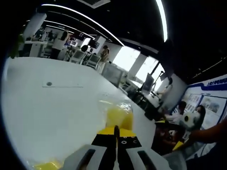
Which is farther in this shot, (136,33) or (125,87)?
(136,33)

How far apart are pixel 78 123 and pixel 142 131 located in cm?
36.2

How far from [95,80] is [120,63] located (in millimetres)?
4477

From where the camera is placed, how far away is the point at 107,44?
17.248ft

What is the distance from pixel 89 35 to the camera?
16.007 feet

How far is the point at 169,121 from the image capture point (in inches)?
10.24

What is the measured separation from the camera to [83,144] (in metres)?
0.178

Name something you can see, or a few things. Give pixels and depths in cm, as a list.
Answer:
- block [119, 117]: 11.3 cm

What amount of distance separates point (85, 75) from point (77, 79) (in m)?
0.173

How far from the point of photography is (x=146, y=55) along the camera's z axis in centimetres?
392.0

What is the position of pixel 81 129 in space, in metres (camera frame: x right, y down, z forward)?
(-0.130, 0.139, 0.224)

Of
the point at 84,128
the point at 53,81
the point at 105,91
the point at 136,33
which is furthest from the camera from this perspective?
the point at 136,33

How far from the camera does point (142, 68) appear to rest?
13.505ft

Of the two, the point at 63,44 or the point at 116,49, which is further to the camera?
the point at 116,49

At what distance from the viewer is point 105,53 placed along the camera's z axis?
2.881 meters

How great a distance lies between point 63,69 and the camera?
0.522 m

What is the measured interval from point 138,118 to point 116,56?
5.199 m

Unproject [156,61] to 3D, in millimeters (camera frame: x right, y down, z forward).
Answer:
(2225, -1740, 3623)
